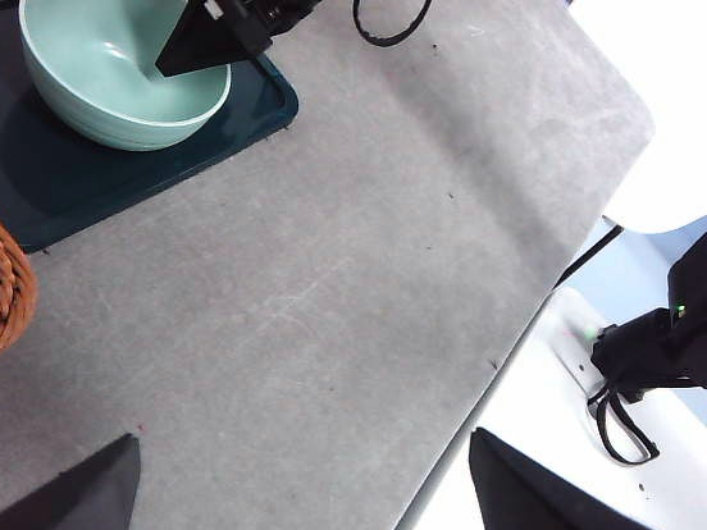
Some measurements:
Q1. If the photo were rotated 180 degrees, which side would the dark tray at 48,182 end up on, left or right?
A1. Right.

Q2. For someone looking through this camera's viewfinder, is the dark tray at 48,182 on their left or right?
A2. Left.

